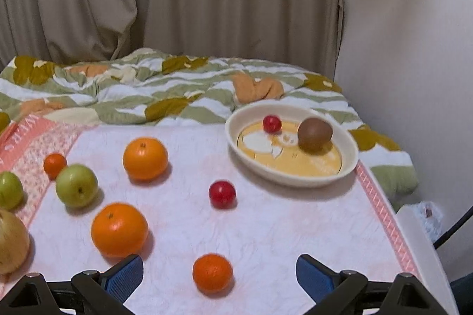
the red cherry tomato seen at x=223, y=192 aperture needed (centimeters): 3.0
the red cherry tomato seen at x=223, y=192 distance to camera (centimeters): 29.3
